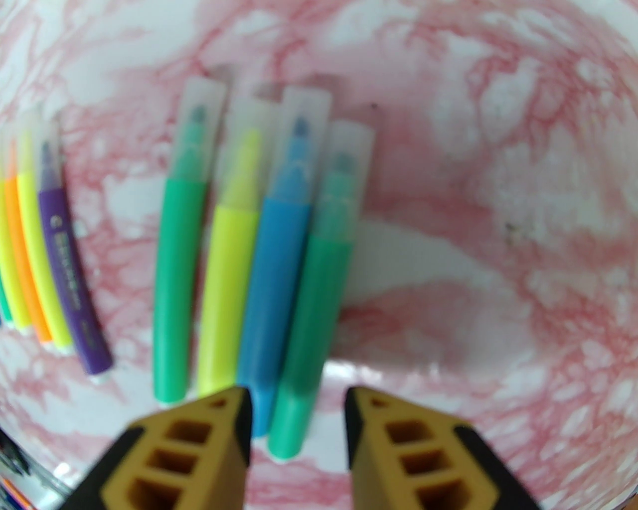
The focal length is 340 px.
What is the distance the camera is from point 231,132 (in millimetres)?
112

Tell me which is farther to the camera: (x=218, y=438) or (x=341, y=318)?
(x=341, y=318)

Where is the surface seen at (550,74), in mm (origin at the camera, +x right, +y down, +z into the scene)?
(99, -65, 86)

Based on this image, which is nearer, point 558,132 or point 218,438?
point 218,438

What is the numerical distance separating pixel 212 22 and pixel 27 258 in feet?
0.48

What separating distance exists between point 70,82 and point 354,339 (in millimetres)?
181

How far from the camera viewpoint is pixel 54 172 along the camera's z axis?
0.404 ft

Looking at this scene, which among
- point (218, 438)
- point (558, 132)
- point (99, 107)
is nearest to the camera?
point (218, 438)

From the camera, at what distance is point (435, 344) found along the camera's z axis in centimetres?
11.0

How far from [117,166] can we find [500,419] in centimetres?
20.0

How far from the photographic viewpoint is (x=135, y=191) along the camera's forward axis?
0.12 metres

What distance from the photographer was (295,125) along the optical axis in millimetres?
104

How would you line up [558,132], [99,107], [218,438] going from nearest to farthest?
[218,438]
[558,132]
[99,107]

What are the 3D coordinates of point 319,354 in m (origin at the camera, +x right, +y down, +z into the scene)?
(0.007, 0.038, 0.108)

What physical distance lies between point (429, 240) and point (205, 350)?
8.7 cm

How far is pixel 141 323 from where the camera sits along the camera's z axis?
13.1cm

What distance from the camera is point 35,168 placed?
0.404 feet

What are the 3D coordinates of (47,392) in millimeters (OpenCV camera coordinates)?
(-181, 109, 162)

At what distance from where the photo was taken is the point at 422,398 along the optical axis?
114 millimetres

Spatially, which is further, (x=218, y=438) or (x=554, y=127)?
(x=554, y=127)

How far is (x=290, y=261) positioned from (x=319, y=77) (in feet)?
0.21

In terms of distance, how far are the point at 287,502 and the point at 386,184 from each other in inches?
6.58

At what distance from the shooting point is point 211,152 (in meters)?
0.11
